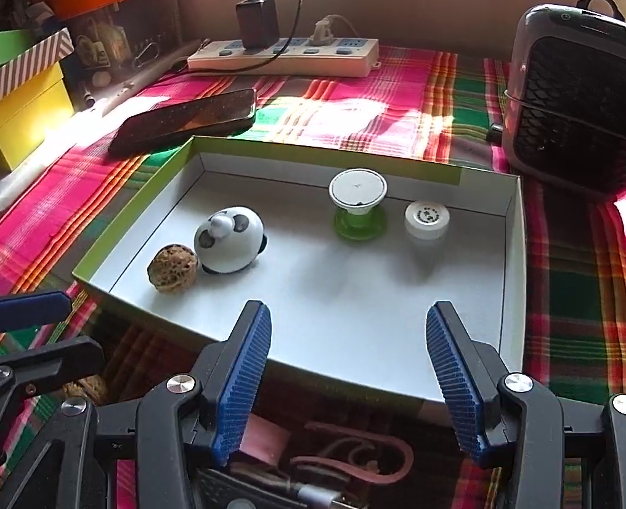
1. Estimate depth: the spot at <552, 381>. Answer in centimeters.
15.6 cm, roughly.
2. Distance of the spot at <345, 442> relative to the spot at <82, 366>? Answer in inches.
roughly 4.5 in
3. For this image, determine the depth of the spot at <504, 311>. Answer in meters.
Maybe 0.184 m.
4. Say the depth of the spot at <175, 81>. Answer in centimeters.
Approximately 46.6 cm.
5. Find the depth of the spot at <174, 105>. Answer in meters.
Maybe 0.381 m.
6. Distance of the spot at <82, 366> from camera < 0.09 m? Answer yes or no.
no
